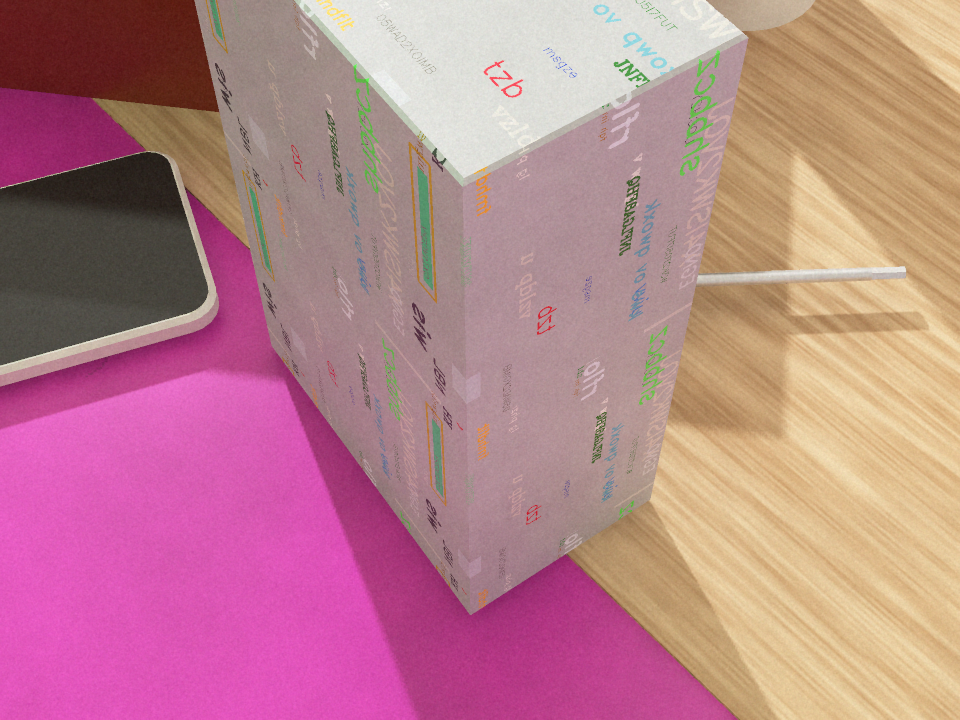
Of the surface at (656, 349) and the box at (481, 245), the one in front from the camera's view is the box at (481, 245).
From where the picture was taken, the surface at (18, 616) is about 13.6 inches away.
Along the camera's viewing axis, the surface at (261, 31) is 10.1 inches out.
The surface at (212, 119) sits 17.3 inches from the camera.
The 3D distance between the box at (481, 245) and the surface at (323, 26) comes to 1.8 inches.
